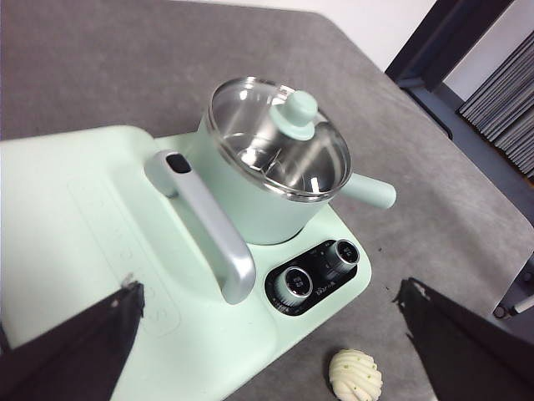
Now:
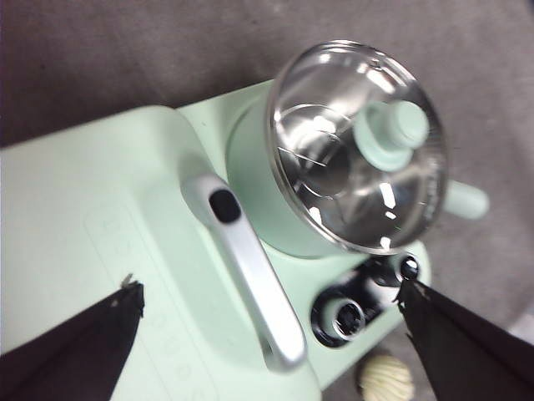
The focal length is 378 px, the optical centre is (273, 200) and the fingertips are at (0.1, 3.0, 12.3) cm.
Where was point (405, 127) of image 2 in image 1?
[301, 103]
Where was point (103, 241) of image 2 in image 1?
[82, 199]
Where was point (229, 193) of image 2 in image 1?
[182, 157]
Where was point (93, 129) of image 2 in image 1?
[77, 134]
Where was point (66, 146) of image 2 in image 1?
[57, 144]
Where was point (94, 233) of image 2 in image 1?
[75, 193]
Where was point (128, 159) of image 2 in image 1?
[104, 152]
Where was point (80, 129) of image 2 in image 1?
[68, 134]
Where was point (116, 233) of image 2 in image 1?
[92, 195]
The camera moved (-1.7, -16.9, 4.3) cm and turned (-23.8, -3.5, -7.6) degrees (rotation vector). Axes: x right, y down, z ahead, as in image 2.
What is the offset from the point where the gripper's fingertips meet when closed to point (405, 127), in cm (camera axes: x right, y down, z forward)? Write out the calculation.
Same point in image 1: (301, 103)
Lens distortion: small
Corrected for the turn = (301, 103) rotated by (23.8, 3.5, 7.6) degrees = (362, -91)
Disparity in y = -91 − 127 = -218 px
Pixels from centre = -91 − 200 = -291 px
Depth = (focal length × move down − pixels from centre × move ahead) ÷ disparity = (378 × (-16.9) − (-291) × 4.3) ÷ (-218) = (-6388.2 − (-1251.3)) ÷ (-218) = -5136.9 ÷ (-218) = 23.6 cm
Right of the camera = (x − centre x) × depth ÷ focal length = (405 − 273) × 23.6 ÷ 378 = 8.2 cm
Down from the camera = (y − centre y) × depth ÷ focal length = (127 − 200) × 23.6 ÷ 378 = -4.6 cm
Offset = (right, down, depth) − fingertips = (8.2, -4.6, 23.6) − (0.1, 3.0, 12.3) = (8.1, -7.6, 11.3) cm
Between the fingers? no
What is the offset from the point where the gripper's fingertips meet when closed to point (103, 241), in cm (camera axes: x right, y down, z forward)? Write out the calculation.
Same point in image 1: (82, 199)
Lens distortion: small
Corrected for the turn = (82, 199) rotated by (23.8, 3.5, 7.6) degrees = (105, 8)
Disparity in y = 8 − 241 = -233 px
Pixels from centre = 8 − 200 = -192 px
Depth = (focal length × move down − pixels from centre × move ahead) ÷ disparity = (378 × (-16.9) − (-192) × 4.3) ÷ (-233) = (-6388.2 − (-825.6)) ÷ (-233) = -5562.6 ÷ (-233) = 23.9 cm
Right of the camera = (x − centre x) × depth ÷ focal length = (103 − 273) × 23.9 ÷ 378 = -10.7 cm
Down from the camera = (y − centre y) × depth ÷ focal length = (241 − 200) × 23.9 ÷ 378 = 2.6 cm
Offset = (right, down, depth) − fingertips = (-10.7, 2.6, 23.9) − (0.1, 3.0, 12.3) = (-10.8, -0.4, 11.6) cm
Between the fingers? no
